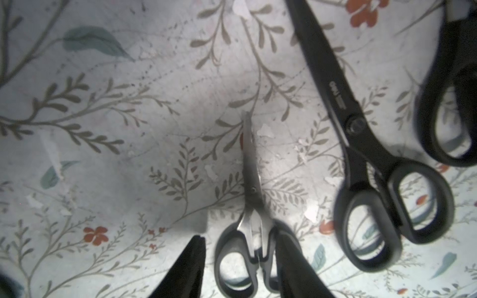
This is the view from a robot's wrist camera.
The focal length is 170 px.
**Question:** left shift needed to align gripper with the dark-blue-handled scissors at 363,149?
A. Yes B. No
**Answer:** B

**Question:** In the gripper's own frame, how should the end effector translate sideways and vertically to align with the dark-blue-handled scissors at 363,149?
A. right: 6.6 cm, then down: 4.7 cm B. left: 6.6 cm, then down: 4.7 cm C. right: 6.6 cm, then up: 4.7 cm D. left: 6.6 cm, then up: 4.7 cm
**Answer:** C

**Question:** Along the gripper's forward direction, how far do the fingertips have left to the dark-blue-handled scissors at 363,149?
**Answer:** 1.6 cm

